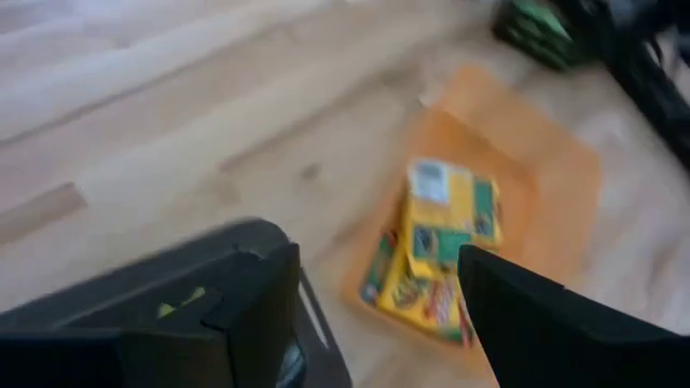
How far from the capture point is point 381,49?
0.392m

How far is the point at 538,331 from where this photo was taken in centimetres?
6.8

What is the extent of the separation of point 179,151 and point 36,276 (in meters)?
0.132

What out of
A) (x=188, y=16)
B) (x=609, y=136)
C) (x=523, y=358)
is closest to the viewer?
(x=523, y=358)

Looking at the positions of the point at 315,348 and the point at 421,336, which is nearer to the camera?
the point at 315,348

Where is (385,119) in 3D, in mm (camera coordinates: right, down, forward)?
(40, -83, 369)

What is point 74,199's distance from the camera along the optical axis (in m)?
0.260

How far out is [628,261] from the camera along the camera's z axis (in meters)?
0.432

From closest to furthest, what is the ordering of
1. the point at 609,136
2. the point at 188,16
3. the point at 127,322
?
the point at 127,322 < the point at 188,16 < the point at 609,136

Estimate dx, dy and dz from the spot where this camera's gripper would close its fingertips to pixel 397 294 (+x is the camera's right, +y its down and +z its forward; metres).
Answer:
(0.034, 0.068, 0.203)

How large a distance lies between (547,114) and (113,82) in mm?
485

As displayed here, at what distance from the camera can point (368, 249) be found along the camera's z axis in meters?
0.325

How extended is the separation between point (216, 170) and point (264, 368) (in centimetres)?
24.9

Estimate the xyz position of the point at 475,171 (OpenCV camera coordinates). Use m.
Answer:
(0.143, -0.028, 0.388)

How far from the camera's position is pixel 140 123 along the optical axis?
0.289 m

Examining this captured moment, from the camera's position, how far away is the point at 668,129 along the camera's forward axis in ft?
1.642

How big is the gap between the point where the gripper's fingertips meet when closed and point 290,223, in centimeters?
20.8

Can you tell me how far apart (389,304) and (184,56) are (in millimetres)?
290

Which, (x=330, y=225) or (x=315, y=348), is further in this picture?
(x=330, y=225)

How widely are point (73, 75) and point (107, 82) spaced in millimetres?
24

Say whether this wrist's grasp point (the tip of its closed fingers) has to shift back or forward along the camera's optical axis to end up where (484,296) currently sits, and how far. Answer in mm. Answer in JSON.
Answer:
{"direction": "back", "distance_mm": 20}

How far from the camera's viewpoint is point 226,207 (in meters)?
0.295

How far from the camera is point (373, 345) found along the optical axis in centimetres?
30.5

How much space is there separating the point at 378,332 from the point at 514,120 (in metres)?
0.257

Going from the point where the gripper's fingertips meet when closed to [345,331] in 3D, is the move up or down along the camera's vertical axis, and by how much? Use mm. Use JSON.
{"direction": "down", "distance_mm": 96}

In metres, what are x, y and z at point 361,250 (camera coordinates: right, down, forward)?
(0.013, 0.049, 0.323)

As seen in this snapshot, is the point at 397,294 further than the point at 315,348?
Yes
